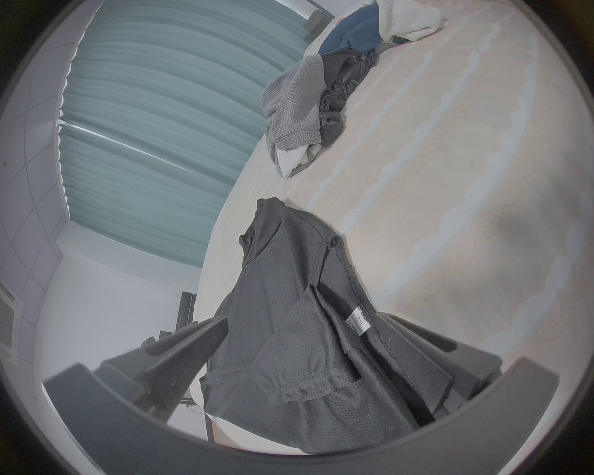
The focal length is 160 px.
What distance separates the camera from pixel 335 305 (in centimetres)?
13.6

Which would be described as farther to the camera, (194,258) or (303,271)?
(194,258)

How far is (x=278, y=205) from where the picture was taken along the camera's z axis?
0.848 feet

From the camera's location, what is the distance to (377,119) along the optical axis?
16.7 centimetres

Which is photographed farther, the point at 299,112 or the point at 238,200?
the point at 238,200

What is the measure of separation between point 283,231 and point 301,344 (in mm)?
171

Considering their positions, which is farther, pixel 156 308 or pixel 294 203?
pixel 156 308

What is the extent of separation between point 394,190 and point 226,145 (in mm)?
1469

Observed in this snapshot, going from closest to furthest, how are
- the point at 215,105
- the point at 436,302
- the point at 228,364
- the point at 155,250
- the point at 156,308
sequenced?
the point at 436,302 → the point at 228,364 → the point at 215,105 → the point at 156,308 → the point at 155,250

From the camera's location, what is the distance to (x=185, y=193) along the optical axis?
4.726ft

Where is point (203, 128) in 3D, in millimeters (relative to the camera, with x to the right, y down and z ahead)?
(-759, -881, 1034)

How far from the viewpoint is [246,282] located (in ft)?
1.028

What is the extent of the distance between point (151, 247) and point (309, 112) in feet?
9.270

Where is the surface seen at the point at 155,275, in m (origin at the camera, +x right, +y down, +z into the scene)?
(-2.164, 0.591, 1.924)

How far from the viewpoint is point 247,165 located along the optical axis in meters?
1.014

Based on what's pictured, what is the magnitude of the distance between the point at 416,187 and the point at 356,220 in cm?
6.4

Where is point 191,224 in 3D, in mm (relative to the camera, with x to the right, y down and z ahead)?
(-1306, -152, 1759)

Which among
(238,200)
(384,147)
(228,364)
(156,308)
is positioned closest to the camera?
(384,147)

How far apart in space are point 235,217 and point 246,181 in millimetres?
248

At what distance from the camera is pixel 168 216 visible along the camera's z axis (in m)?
1.599

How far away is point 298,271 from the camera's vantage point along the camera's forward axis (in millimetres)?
185

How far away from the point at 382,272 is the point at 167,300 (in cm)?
281.6

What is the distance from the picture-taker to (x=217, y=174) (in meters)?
1.372
